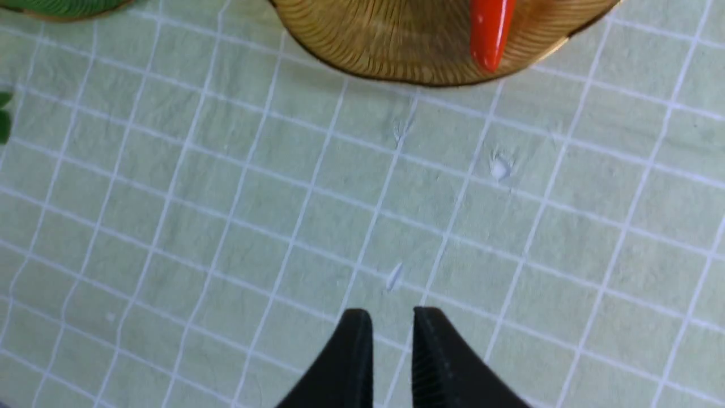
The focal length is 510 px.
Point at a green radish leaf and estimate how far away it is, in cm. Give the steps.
Pixel: (6, 122)
Edges: (5, 111), (5, 143)
Size in the image = 143 - 111 = 32 px
True size ≈ 2.5 cm
Distance = focal length · true size / size in the image = 510 · 2.5 / 32 = 39.8 cm
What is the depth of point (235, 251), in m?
0.355
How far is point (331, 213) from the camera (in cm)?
34.5
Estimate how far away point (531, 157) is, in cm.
32.0
